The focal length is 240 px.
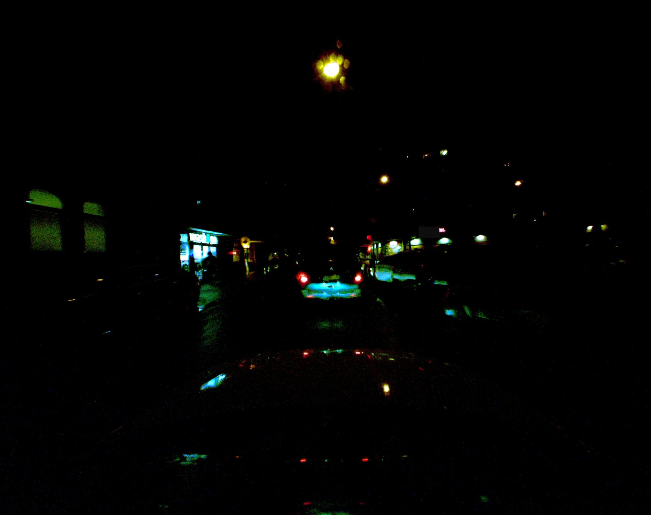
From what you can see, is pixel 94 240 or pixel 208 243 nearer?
pixel 94 240

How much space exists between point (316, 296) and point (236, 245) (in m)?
15.1

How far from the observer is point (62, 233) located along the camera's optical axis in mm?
7634

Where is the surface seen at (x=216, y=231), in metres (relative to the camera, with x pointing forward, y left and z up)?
(14.49, 6.74, 1.44)

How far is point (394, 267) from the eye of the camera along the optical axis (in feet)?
30.4

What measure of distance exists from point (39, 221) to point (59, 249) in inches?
36.3

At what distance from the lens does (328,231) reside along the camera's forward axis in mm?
6969

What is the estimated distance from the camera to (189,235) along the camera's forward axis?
1303 cm

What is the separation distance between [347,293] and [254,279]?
38.6ft

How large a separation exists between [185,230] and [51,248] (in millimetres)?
5739

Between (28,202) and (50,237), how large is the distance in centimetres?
123

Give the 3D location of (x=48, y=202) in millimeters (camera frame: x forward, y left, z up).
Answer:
(8586, 9915, 1858)

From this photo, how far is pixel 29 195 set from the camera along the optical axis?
657 cm

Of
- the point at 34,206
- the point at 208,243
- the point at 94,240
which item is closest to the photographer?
the point at 34,206

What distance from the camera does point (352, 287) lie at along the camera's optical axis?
7.01 m

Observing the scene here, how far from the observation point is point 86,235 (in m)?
8.21

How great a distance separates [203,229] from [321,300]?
9397mm

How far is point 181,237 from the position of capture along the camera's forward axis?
1298 cm

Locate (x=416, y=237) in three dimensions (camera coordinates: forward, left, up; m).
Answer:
(38.35, -13.57, 2.91)

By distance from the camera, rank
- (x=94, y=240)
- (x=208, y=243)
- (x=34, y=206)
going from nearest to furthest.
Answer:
(x=34, y=206) → (x=94, y=240) → (x=208, y=243)

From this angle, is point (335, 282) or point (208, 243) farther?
point (208, 243)

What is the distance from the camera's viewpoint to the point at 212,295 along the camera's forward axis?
992 centimetres
